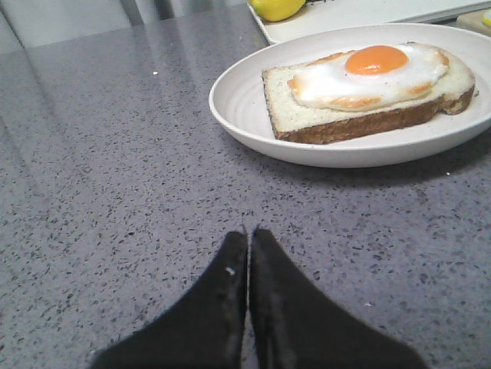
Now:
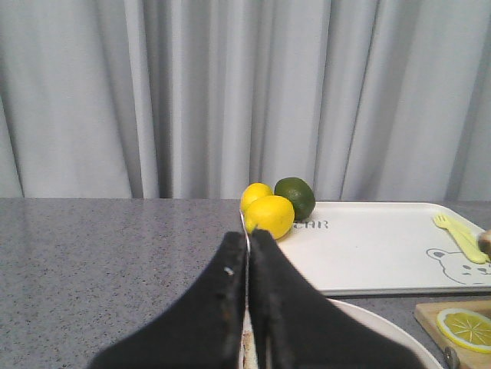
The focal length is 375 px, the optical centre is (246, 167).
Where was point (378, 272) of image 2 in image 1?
[411, 13]
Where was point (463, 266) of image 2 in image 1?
out of view
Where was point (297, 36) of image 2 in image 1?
out of view
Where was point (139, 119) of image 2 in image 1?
out of view
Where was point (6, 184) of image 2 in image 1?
[2, 37]
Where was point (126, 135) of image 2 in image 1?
out of view
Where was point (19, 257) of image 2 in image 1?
[28, 83]
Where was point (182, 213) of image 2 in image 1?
[187, 24]
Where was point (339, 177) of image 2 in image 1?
out of view
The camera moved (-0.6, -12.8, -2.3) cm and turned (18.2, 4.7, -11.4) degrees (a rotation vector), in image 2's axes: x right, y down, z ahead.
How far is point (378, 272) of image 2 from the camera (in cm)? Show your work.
In image 1: (411, 13)
Lens distortion: small
With the camera's turn undone = (411, 13) rotated by (-18.2, -4.7, 11.4) degrees = (380, 171)
Parallax in y = 171 - 272 = -101 px
Pixels from centre = 171 - 167 = 4 px
Depth = (focal length × move down - pixels from centre × move ahead) / parallax = (375 × (-12.8) - 4 × (-2.3)) / (-101) = (-4800 - (-9.2)) / (-101) = -4790.8 / (-101) = 47.4 cm
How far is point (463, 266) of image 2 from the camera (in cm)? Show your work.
In image 1: out of view, so can't triangulate
Estimated depth ≈ 50.3 cm
